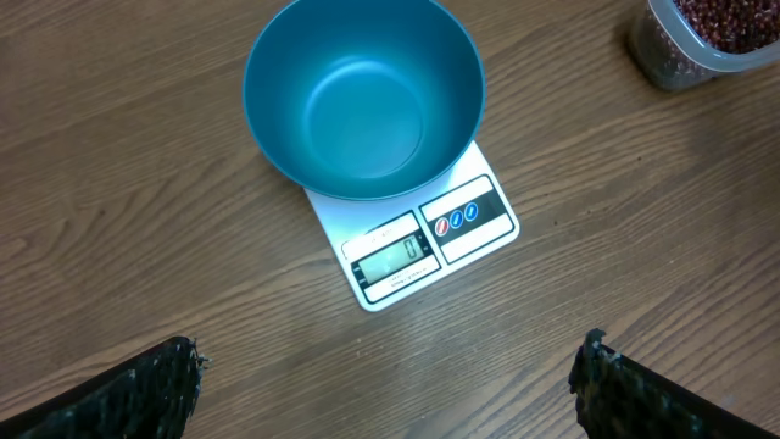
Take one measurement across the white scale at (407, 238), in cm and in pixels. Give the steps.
Physical size ≈ 15.3 cm
Edges: (335, 254), (494, 174)
Apparent size = sqrt((494 - 335)^2 + (254 - 174)^2) = 178 px
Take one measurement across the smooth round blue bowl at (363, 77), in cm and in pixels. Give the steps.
Physical size ≈ 16.5 cm
Edges: (244, 99), (484, 99)
Apparent size = 484 - 244 = 240 px
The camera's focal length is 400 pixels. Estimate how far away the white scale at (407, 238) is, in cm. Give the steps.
Depth = focal length * physical size / apparent size = 400 * 15.3 / 178 = 34.4 cm
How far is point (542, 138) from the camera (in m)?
0.38
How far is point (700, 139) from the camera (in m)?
0.38
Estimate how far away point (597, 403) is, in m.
0.09
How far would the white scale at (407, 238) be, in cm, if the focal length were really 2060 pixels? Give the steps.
Depth = focal length * physical size / apparent size = 2060 * 15.3 / 178 = 177.1 cm
